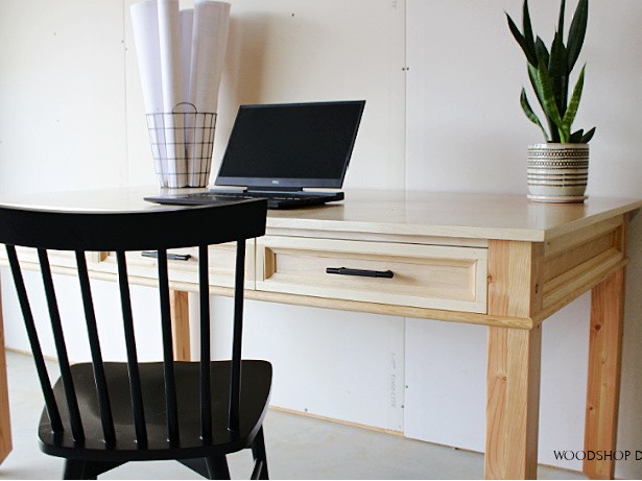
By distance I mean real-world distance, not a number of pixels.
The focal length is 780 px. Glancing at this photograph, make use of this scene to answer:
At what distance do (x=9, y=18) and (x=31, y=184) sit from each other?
64cm

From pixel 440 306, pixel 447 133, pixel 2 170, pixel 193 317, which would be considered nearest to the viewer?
pixel 440 306

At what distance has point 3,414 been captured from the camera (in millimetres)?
2093

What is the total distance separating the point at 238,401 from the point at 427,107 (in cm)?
117

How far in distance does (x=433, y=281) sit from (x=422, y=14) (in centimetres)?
98

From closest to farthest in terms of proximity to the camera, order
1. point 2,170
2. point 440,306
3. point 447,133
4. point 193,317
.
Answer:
point 440,306 → point 447,133 → point 193,317 → point 2,170

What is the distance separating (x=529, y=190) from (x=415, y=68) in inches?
21.3

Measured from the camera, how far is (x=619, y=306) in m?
1.91

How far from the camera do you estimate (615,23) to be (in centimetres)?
189

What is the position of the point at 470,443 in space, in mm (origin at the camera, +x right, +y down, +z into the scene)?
(416, 568, 2198)

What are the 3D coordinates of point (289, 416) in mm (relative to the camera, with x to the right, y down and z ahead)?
(-99, 556, 2465)

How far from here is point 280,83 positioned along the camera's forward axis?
2.37m

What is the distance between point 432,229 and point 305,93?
107 cm

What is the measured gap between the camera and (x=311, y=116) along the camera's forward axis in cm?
196

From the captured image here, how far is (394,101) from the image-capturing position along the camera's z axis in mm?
2190

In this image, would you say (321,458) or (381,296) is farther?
(321,458)

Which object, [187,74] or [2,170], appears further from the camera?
[2,170]

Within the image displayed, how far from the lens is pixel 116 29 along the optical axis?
2681 mm

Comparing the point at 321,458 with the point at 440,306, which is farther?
the point at 321,458

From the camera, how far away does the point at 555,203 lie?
68.4 inches

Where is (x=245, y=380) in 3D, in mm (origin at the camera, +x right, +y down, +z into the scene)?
(-141, 262, 1463)

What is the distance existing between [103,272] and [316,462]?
31.2 inches

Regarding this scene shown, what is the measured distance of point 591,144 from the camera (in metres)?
1.95
